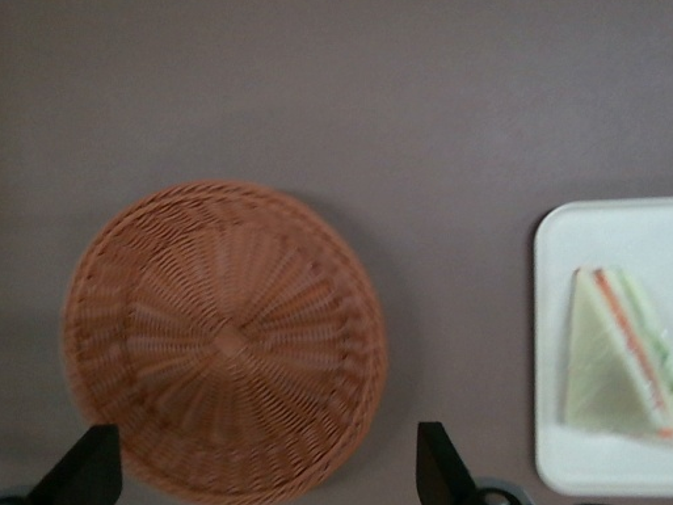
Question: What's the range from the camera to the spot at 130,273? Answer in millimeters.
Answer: The spot at 130,273 sits about 481 mm away.

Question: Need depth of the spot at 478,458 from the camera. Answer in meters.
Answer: Roughly 0.480 m.

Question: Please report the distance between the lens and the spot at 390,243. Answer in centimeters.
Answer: Around 47.1 cm.

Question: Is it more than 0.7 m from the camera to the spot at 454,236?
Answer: Nope.

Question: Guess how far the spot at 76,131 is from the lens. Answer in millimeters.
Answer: The spot at 76,131 sits about 497 mm away.

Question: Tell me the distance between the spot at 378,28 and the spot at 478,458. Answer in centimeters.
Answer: Straight line: 40.8 cm.

